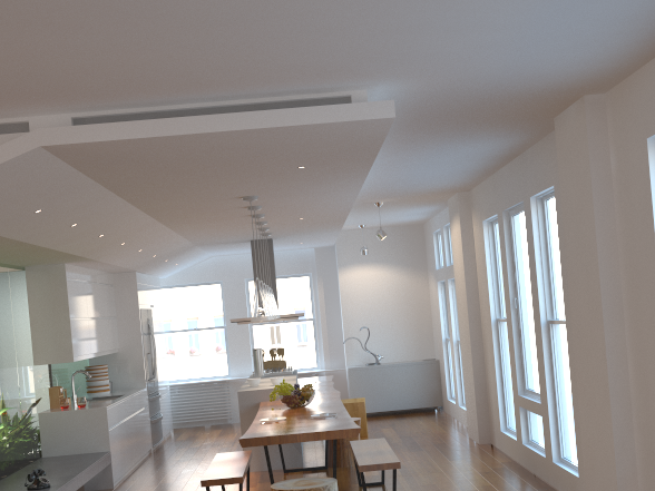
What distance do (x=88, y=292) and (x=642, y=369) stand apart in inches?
268

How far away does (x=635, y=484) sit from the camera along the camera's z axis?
5.74 metres

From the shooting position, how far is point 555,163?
23.3 ft

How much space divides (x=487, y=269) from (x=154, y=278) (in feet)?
18.3

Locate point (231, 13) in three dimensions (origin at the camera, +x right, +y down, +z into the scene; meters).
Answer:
(-0.36, -0.86, 3.75)

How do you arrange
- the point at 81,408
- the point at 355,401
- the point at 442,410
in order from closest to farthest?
the point at 81,408
the point at 355,401
the point at 442,410

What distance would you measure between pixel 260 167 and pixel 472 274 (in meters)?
4.68

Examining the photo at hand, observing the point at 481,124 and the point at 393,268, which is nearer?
the point at 481,124

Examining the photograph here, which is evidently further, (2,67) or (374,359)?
(374,359)

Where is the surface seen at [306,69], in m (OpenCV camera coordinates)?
(-0.10, -0.82, 4.69)

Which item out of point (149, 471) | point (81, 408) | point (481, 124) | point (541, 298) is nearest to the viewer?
point (481, 124)

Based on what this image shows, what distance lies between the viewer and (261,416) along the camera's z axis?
8.48 m

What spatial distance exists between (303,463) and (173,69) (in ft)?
21.2

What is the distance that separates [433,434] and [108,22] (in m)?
8.61

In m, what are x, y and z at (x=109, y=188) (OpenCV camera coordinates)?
(-1.47, -0.38, 6.74)

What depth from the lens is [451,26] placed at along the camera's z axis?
13.7 ft

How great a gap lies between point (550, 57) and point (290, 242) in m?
8.55

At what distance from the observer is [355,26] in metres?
4.05

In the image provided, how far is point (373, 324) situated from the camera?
14.4 metres

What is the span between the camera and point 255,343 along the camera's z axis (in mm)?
14964

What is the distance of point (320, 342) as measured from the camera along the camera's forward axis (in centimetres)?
1489

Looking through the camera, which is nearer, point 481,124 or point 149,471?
point 481,124

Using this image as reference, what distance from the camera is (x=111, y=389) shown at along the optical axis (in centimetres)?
1190
